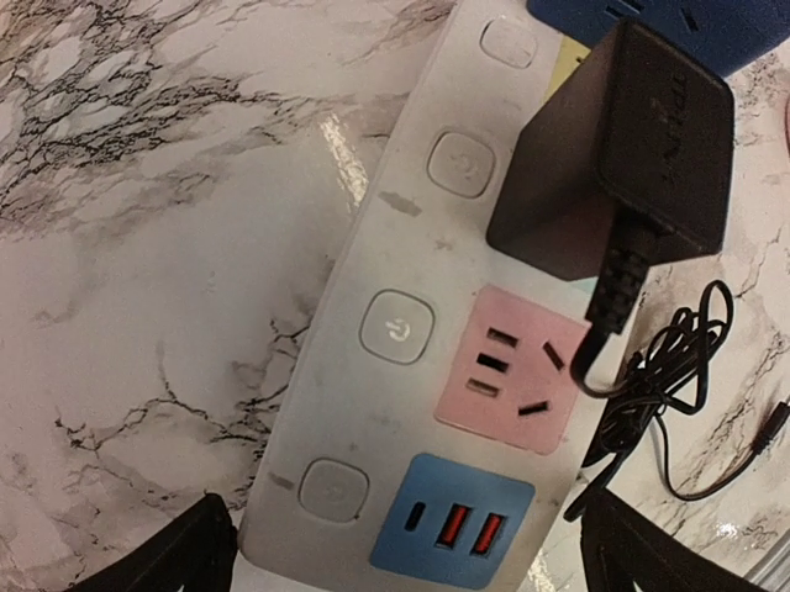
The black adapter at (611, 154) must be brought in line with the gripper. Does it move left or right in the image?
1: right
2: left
2
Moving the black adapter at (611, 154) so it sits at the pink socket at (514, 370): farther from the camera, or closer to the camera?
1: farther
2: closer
1
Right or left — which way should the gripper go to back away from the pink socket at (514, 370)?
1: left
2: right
1
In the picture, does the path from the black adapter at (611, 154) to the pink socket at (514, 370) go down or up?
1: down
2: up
1
